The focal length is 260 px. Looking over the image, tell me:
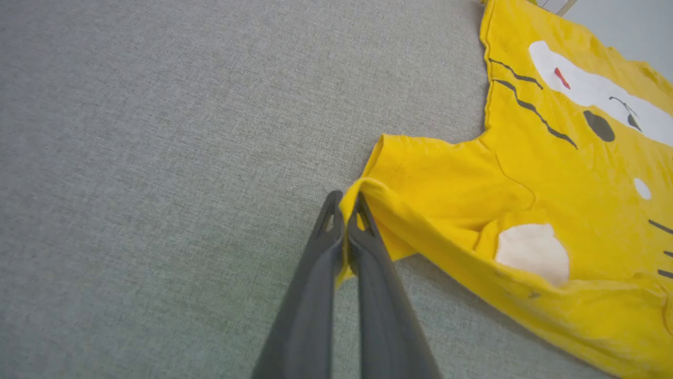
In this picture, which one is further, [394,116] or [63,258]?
[394,116]

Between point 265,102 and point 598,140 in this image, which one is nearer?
point 265,102

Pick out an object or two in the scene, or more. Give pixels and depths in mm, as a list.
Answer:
- garment [552, 174]: 175 mm

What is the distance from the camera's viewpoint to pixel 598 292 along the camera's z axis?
5.30 inches

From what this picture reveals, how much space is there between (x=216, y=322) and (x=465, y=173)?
15.4cm

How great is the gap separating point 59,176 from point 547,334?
26.1 centimetres

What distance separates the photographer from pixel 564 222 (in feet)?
0.523

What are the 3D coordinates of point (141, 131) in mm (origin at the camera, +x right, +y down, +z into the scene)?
(-102, -25, 132)

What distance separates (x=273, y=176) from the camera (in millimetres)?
136

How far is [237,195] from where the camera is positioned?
0.129 meters

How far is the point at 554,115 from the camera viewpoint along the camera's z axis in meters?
0.203

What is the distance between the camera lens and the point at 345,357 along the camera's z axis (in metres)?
0.115

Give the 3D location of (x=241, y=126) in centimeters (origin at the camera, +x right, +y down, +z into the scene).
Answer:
(-5.3, -3.0, 14.3)

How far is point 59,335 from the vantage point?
0.303 ft

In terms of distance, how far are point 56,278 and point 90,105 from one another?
0.089 metres

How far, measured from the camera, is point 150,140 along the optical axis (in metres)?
0.131

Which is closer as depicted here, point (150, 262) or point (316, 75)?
point (150, 262)

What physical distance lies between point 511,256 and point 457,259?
0.036 metres
